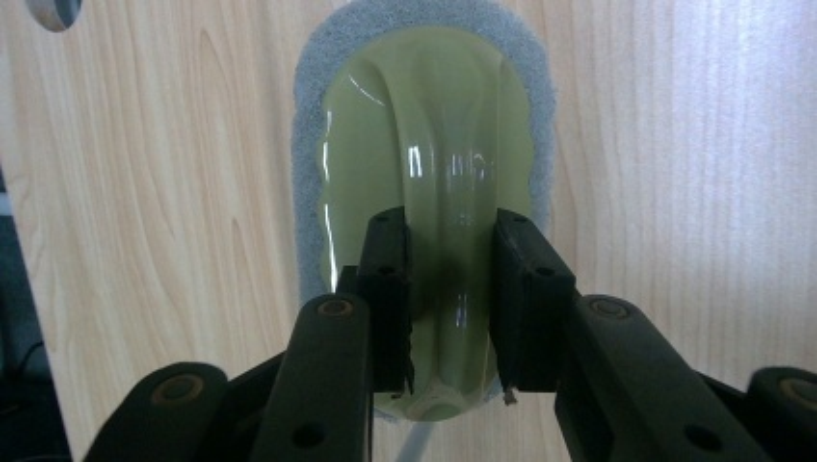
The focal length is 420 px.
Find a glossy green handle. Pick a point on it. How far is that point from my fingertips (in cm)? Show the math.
Where the fingertips would meet: pixel (446, 255), depth ≈ 11.2 cm
Glossy green handle: pixel (426, 147), depth ≈ 9.4 cm
Ahead = object depth - fingertip depth = 9.4 - 11.2 = -1.8 cm
Right of the fingertips ≈ -0.6 cm
Down from the fingertips ≈ -2.5 cm
Straight-line distance = √(ahead² + right² + down²) = √((-1.8)² + (-0.6)² + (-2.5)²) = 3.1 cm
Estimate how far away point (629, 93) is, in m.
0.157
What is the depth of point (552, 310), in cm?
7.7
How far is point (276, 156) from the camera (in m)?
0.212
